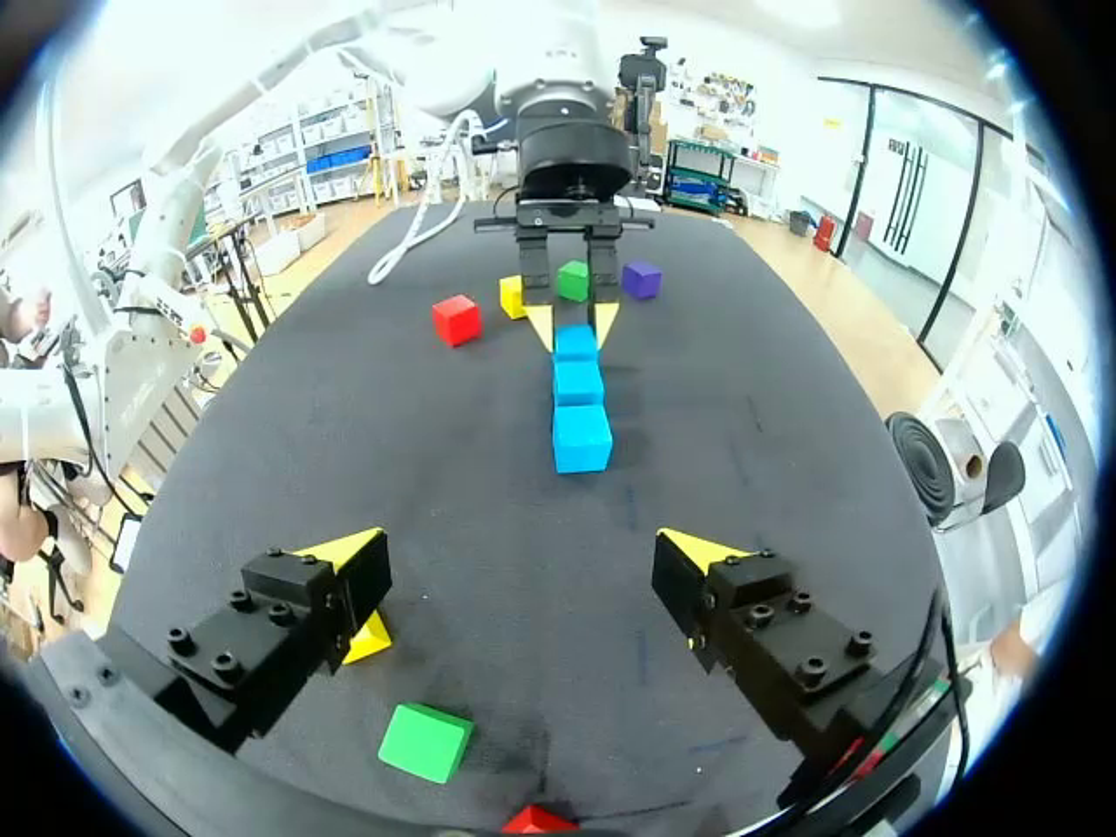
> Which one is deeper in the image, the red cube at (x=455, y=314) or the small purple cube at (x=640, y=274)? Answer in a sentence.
The small purple cube lies farther out.
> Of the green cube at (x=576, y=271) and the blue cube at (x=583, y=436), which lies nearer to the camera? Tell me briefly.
Closer: the blue cube
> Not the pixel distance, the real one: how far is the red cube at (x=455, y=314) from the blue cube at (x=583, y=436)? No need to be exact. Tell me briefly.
Somewhere around 16 cm.
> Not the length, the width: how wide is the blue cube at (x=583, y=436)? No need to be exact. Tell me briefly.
Looks like 3 cm.
